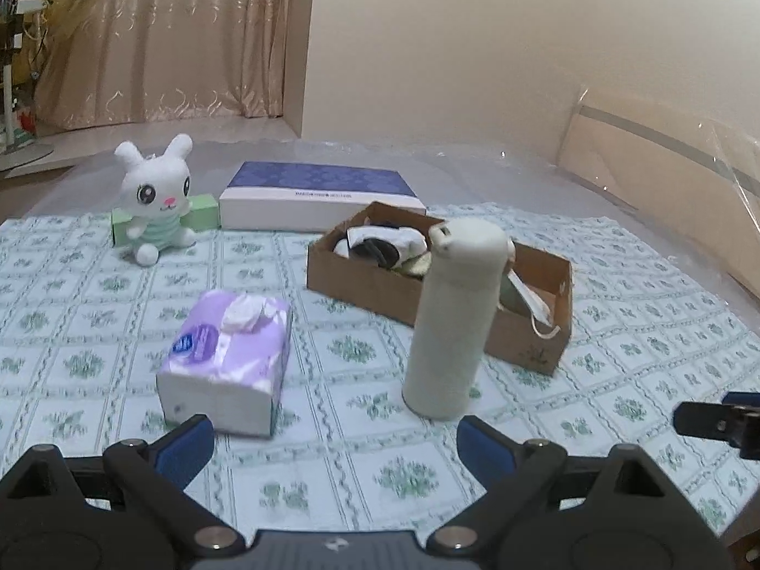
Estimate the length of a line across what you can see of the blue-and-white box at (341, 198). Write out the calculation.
Physical span: about 35.0 cm
Endpoints: (221, 195), (419, 200)
Apparent span = sqrt((419 - 221)^2 + (200 - 195)^2) = 198 px
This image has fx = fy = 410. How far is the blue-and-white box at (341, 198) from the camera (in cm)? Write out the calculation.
Depth = focal length * physical span / apparent span = 410 * 35.0 / 198 = 72.5 cm
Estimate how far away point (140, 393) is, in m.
0.358
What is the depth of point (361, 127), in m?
1.391
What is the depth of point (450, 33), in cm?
122.8
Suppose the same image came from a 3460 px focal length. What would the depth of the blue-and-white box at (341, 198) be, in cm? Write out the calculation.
Depth = focal length * physical span / apparent span = 3460 * 35.0 / 198 = 611.6 cm
